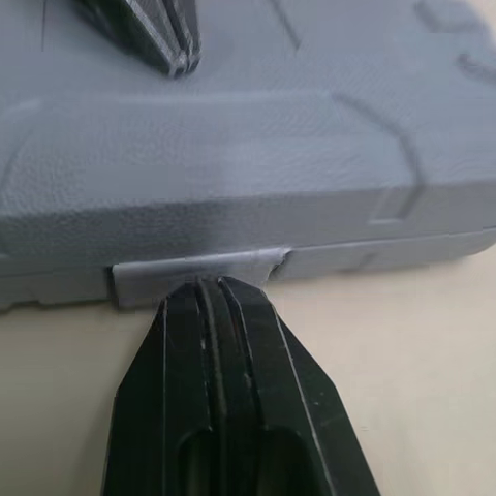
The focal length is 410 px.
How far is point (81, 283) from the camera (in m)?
0.088
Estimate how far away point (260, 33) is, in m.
0.100
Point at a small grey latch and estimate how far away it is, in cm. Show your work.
Position in the image: (142, 283)
Endpoints: (115, 286), (275, 266)
Size in the image = sqrt((275 - 115)^2 + (286 - 266)^2) = 161 px
Real size ≈ 3.7 cm
Depth = focal length * real size / size in the image = 410 * 3.7 / 161 = 9.4 cm
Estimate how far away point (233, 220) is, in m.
0.082
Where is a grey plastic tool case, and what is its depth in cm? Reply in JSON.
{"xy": [337, 136], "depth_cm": 8.4}
